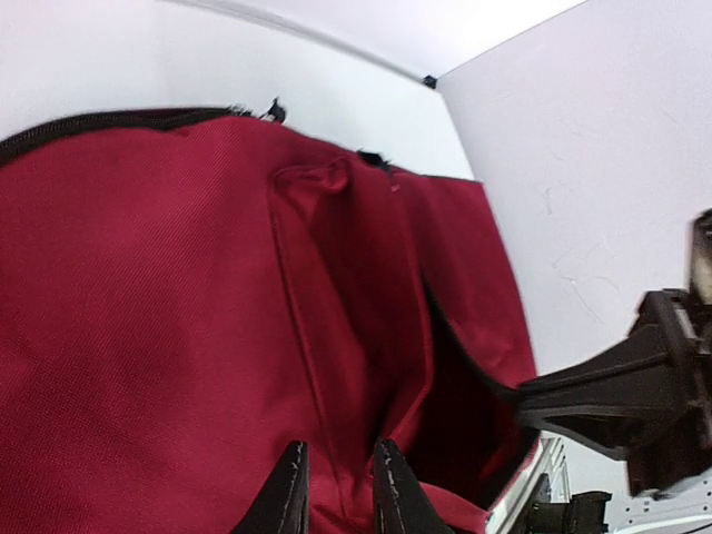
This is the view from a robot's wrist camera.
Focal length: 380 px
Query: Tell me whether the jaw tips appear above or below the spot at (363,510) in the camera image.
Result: In the camera image, the jaw tips are above the spot at (363,510).
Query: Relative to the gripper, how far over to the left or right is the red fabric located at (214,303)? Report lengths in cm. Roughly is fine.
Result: Estimate: 6 cm to the left.
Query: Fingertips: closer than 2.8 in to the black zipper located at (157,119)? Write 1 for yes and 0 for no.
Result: 0
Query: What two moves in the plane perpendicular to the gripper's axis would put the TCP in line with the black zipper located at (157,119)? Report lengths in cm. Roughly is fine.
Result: It's 8 cm to the left and 8 cm up.
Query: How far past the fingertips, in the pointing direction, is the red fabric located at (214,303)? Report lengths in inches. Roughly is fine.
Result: Roughly 3 in.
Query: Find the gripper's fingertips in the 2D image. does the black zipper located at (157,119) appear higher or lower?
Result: In the 2D image, the black zipper located at (157,119) appears higher than the gripper's fingertips.
